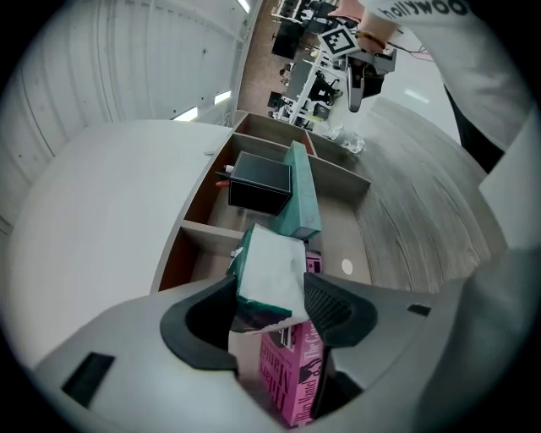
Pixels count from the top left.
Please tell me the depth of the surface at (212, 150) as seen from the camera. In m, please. Roughly 0.441 meters.
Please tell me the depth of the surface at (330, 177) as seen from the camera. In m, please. Roughly 0.433 meters.
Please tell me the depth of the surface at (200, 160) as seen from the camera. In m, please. Roughly 0.415 meters.
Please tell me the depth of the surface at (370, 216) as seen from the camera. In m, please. Roughly 0.415 meters.
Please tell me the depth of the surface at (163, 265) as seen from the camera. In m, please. Roughly 0.127 meters.
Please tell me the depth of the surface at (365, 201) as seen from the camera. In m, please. Roughly 0.450 meters.
